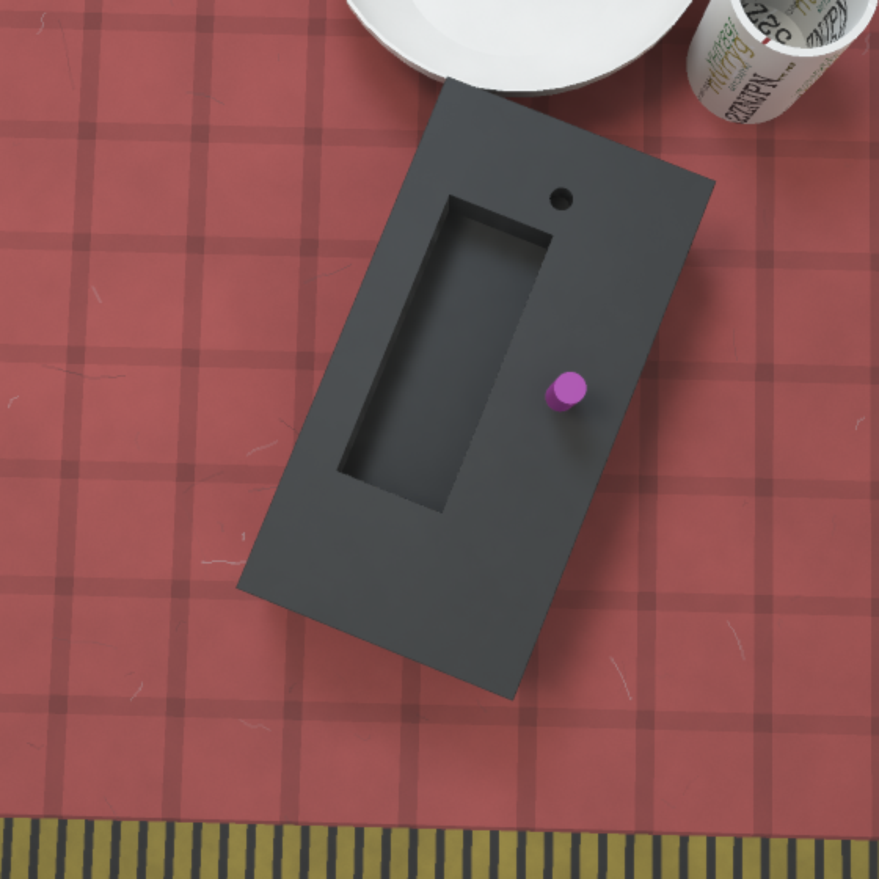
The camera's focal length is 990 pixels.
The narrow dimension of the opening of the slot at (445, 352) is 1.6 inches.
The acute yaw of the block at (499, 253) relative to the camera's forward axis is 22 deg.
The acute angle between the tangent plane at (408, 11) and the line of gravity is 59 deg.
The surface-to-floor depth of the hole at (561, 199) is 0.4 inches.
